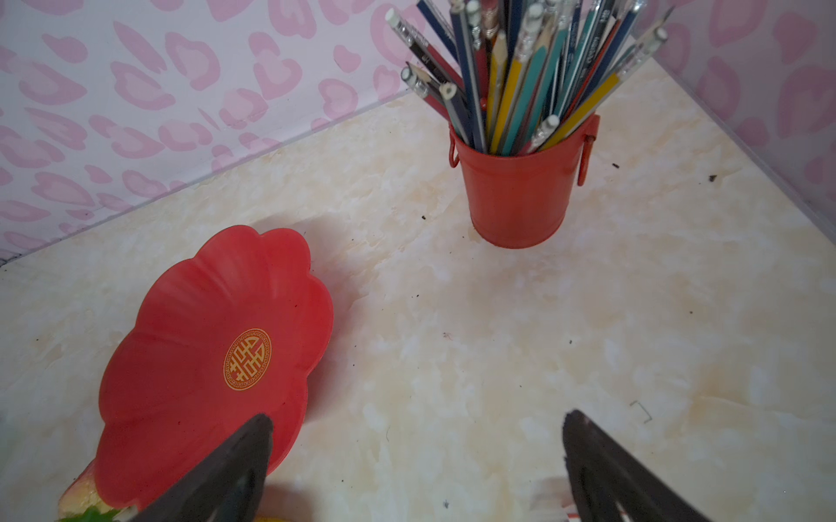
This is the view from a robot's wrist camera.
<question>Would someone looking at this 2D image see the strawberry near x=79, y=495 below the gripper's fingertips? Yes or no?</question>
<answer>Yes</answer>
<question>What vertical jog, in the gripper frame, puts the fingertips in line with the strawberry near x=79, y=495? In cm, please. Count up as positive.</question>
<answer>-19.3</answer>
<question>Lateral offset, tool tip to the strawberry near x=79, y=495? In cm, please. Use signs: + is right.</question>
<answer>-28.8</answer>
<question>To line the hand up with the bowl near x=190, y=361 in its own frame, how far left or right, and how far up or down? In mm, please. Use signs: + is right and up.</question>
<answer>[-245, -149]</answer>
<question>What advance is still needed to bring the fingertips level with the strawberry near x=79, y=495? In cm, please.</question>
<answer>8.1</answer>
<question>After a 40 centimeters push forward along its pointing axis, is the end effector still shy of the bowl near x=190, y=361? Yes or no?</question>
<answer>No</answer>
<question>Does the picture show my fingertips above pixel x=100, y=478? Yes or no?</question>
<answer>Yes</answer>
